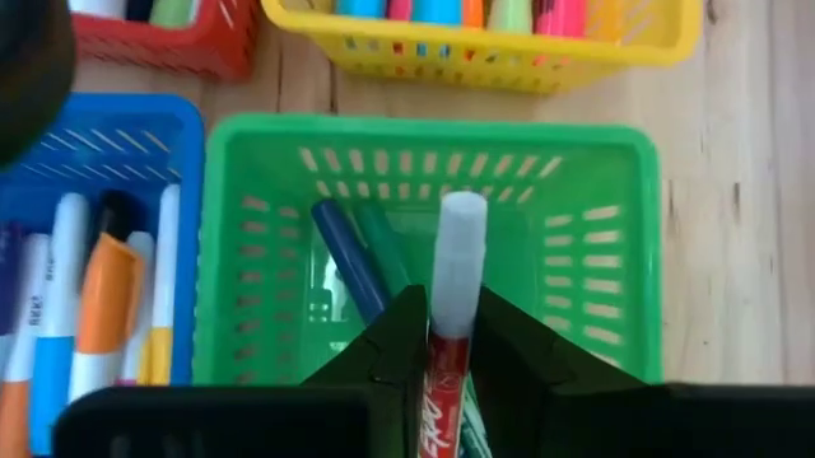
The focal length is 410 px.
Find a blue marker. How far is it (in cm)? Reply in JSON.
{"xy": [366, 290], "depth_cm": 14.0}
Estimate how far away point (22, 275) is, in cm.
14.2
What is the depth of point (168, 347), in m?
0.139
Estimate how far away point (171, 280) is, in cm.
14.1
